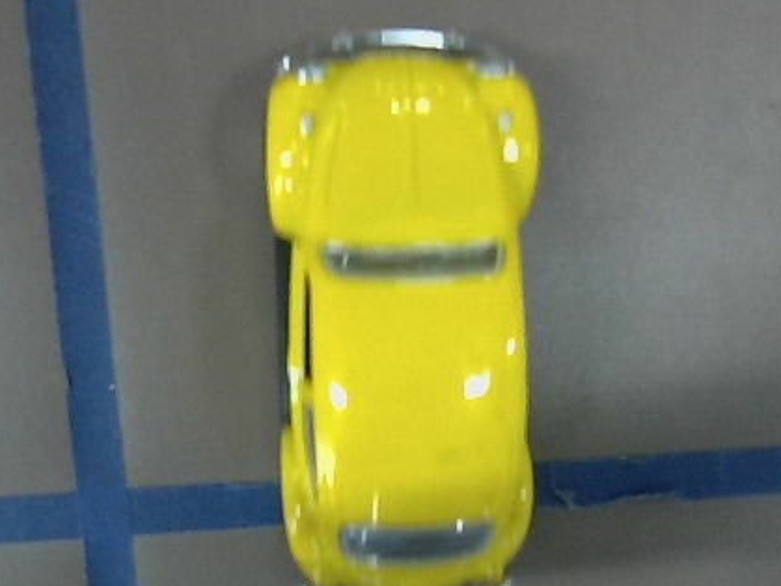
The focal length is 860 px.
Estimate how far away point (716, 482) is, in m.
0.18
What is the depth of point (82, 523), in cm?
17.5
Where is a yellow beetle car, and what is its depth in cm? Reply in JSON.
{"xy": [403, 131], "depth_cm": 13.2}
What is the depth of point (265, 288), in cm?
17.0
